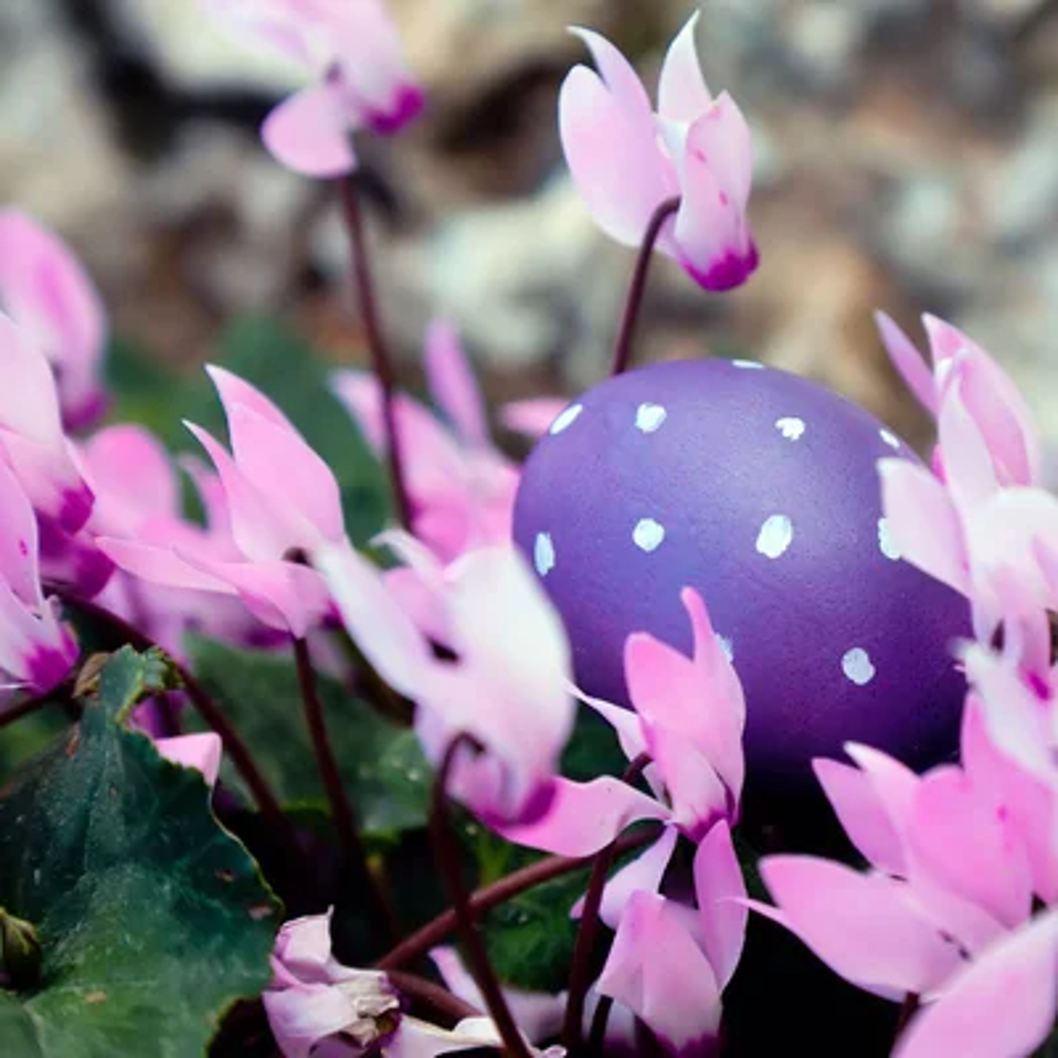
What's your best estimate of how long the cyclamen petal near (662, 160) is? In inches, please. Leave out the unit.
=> 1.4
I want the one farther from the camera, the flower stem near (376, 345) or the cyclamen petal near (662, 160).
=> flower stem
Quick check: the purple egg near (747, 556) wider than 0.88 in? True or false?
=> true
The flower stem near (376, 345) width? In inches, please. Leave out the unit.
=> 0.1
